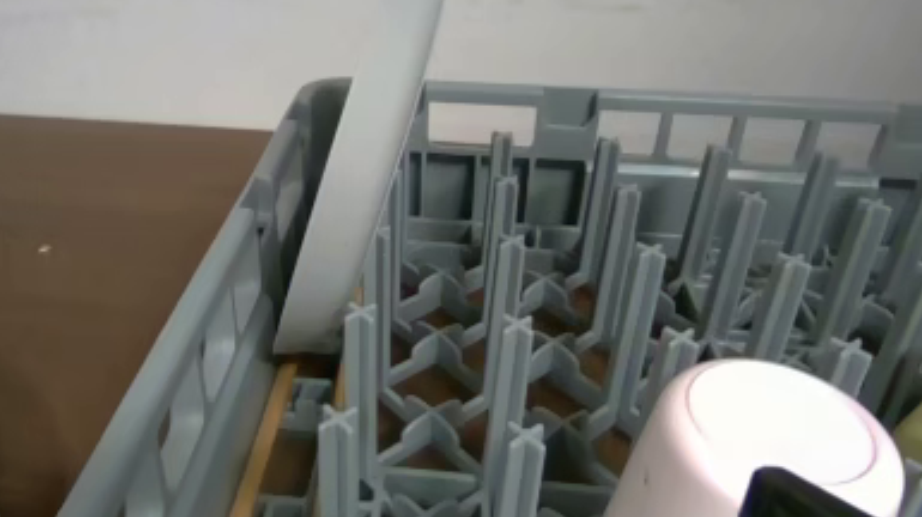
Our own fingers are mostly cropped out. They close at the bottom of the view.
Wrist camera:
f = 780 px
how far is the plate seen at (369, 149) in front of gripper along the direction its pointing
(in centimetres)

16.3cm.

